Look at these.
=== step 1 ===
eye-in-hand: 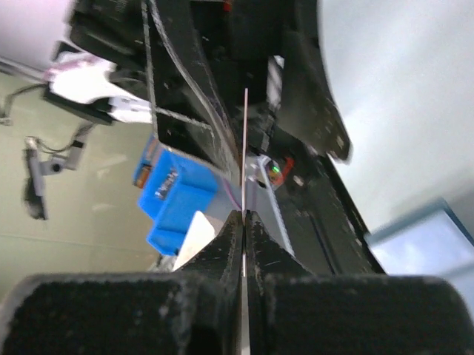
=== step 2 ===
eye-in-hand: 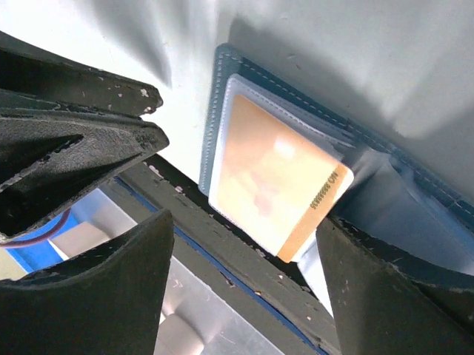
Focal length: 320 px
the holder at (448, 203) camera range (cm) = 10
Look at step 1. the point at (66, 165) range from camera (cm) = 87
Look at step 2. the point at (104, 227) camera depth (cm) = 47
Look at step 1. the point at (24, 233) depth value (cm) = 147
